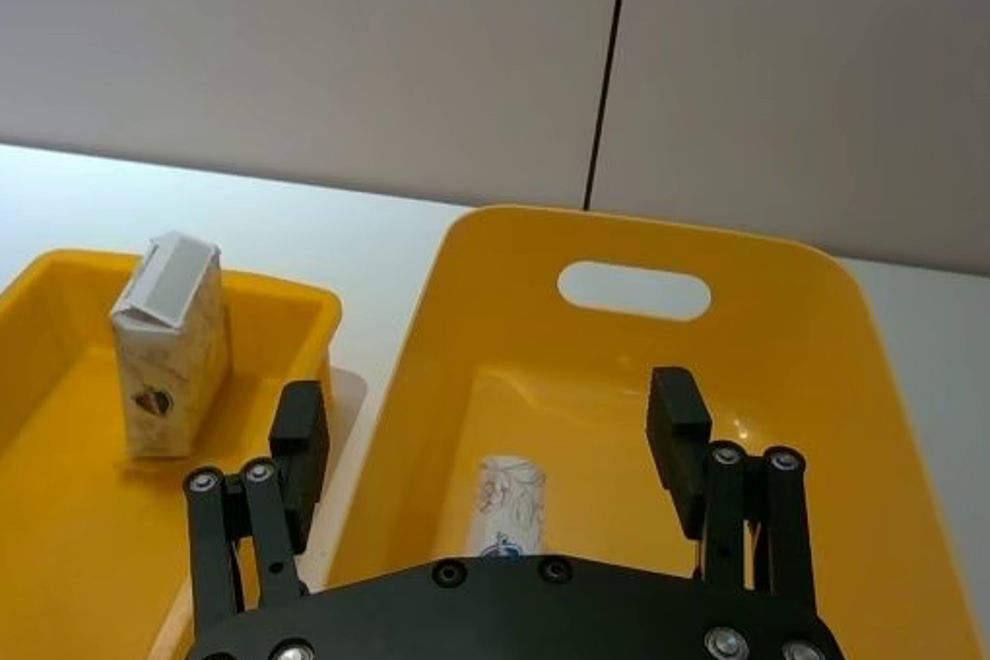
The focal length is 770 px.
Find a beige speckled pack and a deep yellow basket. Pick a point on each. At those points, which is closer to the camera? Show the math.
Beige speckled pack: pixel (167, 350), depth ≈ 34.2 cm
Deep yellow basket: pixel (610, 235), depth ≈ 40.3 cm
Depths: 34.2 < 40.3
Closer to the camera: beige speckled pack
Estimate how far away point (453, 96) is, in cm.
55.0
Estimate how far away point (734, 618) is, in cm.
11.1
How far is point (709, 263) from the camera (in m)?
0.403
